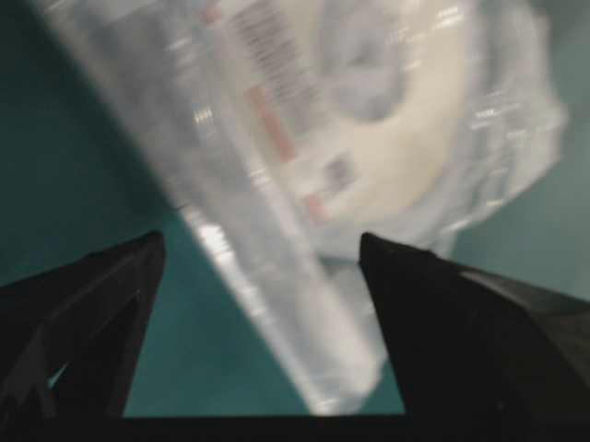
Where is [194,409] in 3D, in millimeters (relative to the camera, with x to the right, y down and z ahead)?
(-33, 72, 219)

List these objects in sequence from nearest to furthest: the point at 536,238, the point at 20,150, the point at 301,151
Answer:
the point at 20,150
the point at 301,151
the point at 536,238

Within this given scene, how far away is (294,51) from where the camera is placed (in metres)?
0.219

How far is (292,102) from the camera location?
22.0cm

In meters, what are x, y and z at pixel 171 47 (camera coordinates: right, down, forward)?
(-0.036, -0.055, 0.188)

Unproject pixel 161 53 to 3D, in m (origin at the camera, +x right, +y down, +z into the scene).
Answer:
(-0.039, -0.052, 0.186)

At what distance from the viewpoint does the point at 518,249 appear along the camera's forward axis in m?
0.365

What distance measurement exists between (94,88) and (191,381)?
11.0 centimetres

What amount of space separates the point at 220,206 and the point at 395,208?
0.088 meters

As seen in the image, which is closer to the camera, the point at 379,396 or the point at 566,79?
the point at 379,396

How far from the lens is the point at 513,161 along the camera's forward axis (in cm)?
34.7

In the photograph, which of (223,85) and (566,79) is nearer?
(223,85)

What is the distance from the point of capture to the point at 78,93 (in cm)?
17.3

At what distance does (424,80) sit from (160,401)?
17.9 cm

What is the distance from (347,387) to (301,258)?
6.9 centimetres

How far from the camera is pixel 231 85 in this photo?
20.3 cm

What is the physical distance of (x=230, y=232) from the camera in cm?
22.1

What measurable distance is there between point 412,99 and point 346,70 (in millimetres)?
45

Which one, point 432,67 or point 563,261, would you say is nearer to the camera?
point 432,67

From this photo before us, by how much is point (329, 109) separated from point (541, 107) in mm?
197

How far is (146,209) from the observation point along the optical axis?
7.64 inches

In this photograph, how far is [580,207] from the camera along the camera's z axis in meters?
0.416

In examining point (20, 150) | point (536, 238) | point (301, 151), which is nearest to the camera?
point (20, 150)
